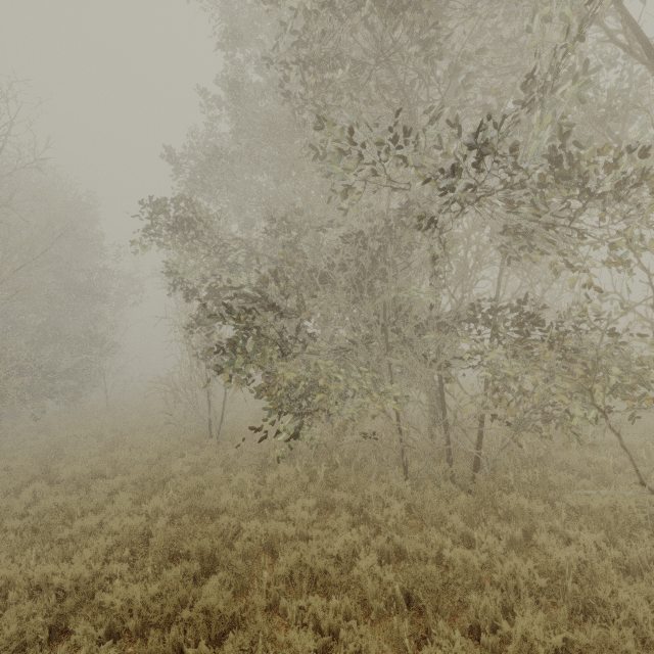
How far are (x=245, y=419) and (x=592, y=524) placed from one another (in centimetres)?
1244

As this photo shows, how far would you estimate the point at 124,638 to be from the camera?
4.20 m

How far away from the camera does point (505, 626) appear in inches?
131

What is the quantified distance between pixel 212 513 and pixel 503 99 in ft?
33.3

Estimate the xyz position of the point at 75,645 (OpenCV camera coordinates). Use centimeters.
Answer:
(-329, 416, 427)

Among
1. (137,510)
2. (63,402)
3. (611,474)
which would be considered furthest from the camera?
(63,402)

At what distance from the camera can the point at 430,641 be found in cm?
373

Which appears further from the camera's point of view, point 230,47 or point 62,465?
point 62,465

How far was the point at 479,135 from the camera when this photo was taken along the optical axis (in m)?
3.11

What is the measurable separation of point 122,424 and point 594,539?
60.5 ft

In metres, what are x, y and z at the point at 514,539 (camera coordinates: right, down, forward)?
(2.99, 3.38, 5.22)

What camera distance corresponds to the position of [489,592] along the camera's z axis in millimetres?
4070

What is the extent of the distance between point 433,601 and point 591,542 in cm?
245

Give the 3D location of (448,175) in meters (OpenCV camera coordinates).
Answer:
(1.38, -1.73, 3.72)

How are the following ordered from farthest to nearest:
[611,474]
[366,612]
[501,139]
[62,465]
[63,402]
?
[63,402], [62,465], [611,474], [366,612], [501,139]

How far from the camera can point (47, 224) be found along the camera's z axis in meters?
11.0

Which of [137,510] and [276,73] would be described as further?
[276,73]

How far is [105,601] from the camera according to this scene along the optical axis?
4215 millimetres

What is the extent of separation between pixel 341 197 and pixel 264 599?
20.0 feet

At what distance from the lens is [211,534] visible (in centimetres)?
559

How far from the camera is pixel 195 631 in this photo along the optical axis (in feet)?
12.9

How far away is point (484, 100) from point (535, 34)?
14.2 feet

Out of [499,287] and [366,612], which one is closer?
[366,612]
